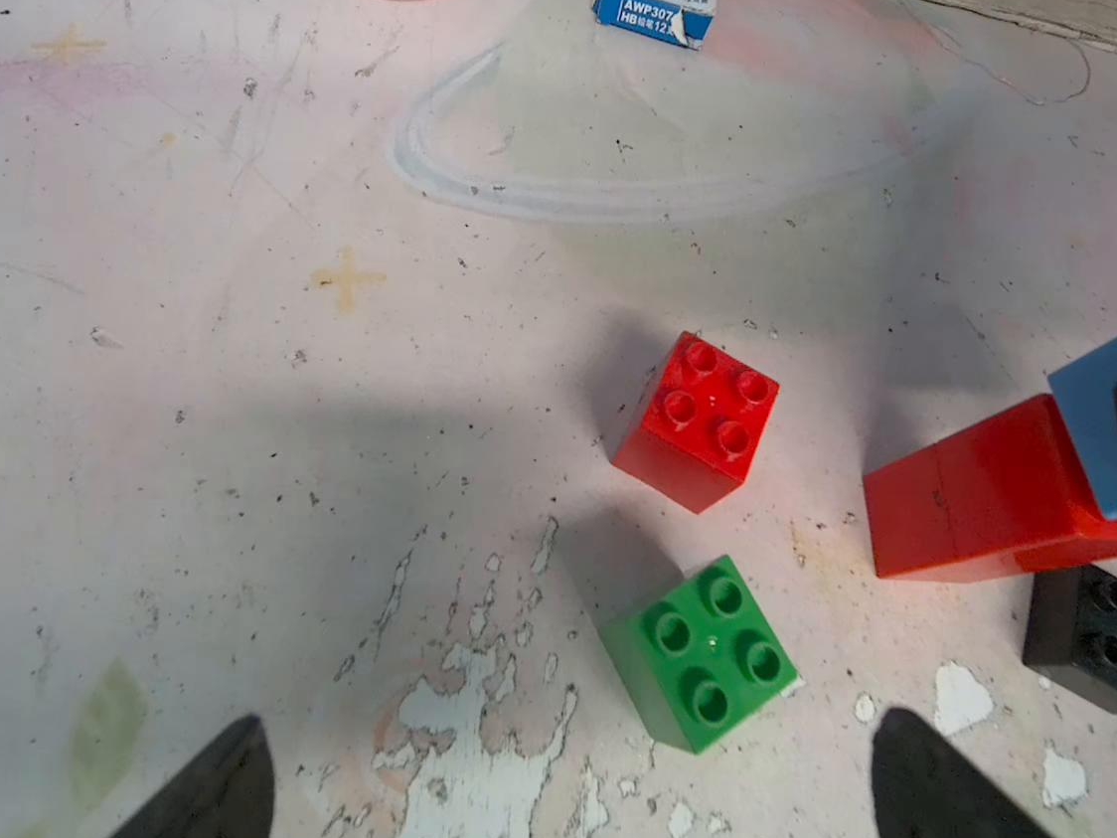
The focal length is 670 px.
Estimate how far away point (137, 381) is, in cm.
20.8
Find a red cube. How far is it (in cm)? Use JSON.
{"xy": [689, 446], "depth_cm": 18.3}
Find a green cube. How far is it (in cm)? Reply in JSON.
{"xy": [703, 662], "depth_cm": 16.2}
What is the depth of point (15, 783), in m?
0.17
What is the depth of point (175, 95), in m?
0.25
